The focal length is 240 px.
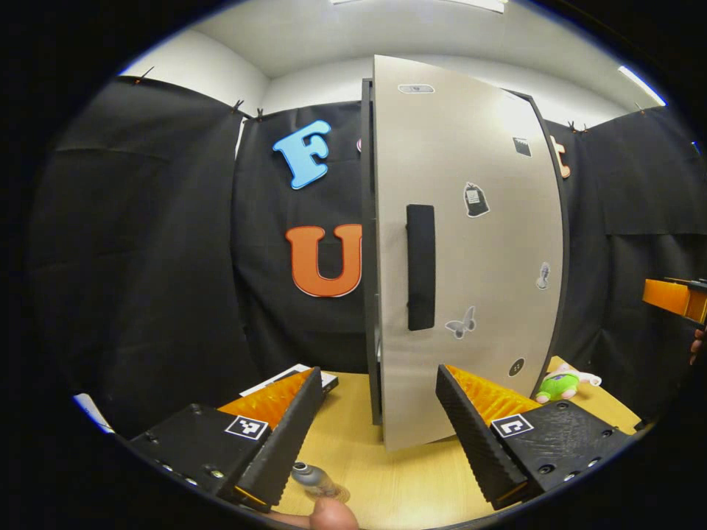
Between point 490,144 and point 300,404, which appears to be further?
point 490,144

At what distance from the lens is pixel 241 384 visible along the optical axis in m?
0.84

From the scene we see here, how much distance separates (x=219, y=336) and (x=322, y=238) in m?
0.61

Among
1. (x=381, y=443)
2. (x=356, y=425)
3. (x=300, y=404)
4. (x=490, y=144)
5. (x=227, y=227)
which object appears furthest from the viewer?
(x=227, y=227)

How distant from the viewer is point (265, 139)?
86.5 centimetres

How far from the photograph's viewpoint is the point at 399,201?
279mm

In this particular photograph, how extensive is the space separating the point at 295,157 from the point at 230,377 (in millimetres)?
1078

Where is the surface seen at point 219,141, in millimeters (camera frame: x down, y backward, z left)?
(-569, -730, 576)

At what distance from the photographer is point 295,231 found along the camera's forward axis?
2.863ft

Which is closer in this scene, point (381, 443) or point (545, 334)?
point (545, 334)

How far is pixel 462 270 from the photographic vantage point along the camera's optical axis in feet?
0.96

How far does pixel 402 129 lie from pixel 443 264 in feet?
0.72

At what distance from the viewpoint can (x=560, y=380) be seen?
396 millimetres

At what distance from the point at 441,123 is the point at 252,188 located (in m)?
0.82

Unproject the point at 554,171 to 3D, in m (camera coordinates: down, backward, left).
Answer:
(-0.206, -0.287, -0.369)

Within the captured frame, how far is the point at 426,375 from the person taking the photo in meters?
0.31

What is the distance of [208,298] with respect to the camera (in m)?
0.77

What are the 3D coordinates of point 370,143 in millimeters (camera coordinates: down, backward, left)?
(-226, -337, -22)

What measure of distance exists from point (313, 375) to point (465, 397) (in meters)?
0.09

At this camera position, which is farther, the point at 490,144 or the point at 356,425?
the point at 356,425

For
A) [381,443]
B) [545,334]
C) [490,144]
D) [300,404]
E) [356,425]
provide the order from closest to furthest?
1. [300,404]
2. [490,144]
3. [545,334]
4. [381,443]
5. [356,425]

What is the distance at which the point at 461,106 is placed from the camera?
0.871 feet

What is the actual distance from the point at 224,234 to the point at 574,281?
1552 millimetres
